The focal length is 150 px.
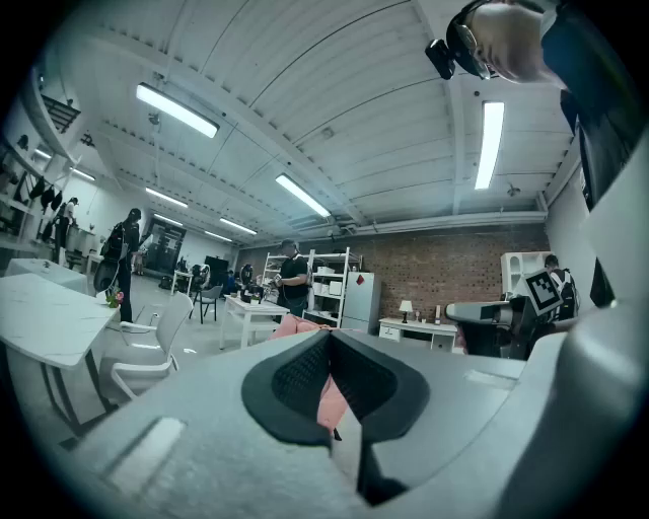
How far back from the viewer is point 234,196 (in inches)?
112.73

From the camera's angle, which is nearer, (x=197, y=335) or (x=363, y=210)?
(x=197, y=335)

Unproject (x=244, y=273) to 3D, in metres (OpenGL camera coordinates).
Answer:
(-0.983, -0.218, -1.719)

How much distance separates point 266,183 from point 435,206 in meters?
3.313

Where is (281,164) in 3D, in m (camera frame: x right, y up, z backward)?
(-0.703, 1.440, -2.158)

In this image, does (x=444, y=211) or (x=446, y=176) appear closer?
(x=446, y=176)

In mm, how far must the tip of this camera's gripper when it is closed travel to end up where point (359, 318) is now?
2665

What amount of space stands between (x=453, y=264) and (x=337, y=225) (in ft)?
8.309

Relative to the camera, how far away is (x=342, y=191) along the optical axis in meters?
2.670

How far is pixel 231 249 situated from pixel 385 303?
573.6 cm

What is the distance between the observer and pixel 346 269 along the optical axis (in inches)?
113.56

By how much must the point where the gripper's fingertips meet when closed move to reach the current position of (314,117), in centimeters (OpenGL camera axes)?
(-13.0, 161.5, -125.3)

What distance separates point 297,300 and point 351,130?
7.465 ft

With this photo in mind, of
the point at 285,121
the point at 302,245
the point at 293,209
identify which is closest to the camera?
the point at 285,121

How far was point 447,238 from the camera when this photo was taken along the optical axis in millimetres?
2493

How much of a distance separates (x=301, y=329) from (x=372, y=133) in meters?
2.184

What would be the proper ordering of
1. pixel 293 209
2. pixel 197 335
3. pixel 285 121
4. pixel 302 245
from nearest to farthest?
pixel 285 121 → pixel 197 335 → pixel 293 209 → pixel 302 245

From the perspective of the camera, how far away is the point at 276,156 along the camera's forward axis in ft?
6.488

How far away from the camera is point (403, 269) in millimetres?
2865

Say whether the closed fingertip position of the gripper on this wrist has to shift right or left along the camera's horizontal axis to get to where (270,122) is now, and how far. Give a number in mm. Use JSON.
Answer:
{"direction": "left", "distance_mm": 682}

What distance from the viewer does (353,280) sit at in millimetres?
2767

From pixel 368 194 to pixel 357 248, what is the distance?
1366mm

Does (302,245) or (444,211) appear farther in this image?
(302,245)

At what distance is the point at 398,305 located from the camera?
271.1cm

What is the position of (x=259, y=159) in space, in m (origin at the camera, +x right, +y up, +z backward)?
(-1.051, 1.513, -2.060)

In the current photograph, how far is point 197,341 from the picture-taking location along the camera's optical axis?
5.356 feet

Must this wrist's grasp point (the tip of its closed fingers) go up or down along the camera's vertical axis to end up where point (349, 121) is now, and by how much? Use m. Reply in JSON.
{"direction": "up", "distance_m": 1.566}
